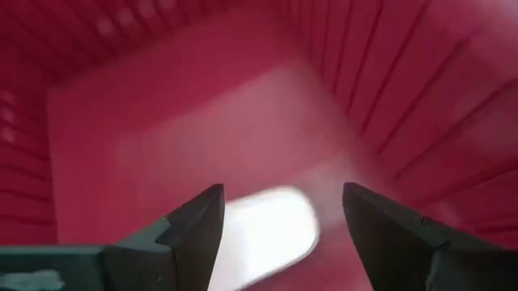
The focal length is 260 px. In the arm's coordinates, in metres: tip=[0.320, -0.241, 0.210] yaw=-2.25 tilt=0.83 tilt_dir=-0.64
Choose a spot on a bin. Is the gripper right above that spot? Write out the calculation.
Bin: pixel (171, 96)
Where the gripper would land: (279, 242)
Gap right in the image ≈ -0.153 m
Gap up in the image ≈ 0.215 m
Image right, in the arm's axes = (cos(yaw), sin(yaw)) = (cos(-2.25), sin(-2.25)) = (-0.628, -0.778)
Image up, in the arm's axes = (-sin(yaw), cos(yaw)) = (0.778, -0.628)
Move = gap right × image right + gap up × image up = -0.153 × (-0.628, -0.778) + 0.215 × (0.778, -0.628) = (0.263, -0.016) m
New position = tip + move = (0.320, -0.241) + (0.263, -0.016) = (0.583, -0.257) m
Length of the move = √(0.263² + (-0.016)²) = 0.263 m
Lined up (within 0.02 m)? 0.263 ≥ 0.02, so no
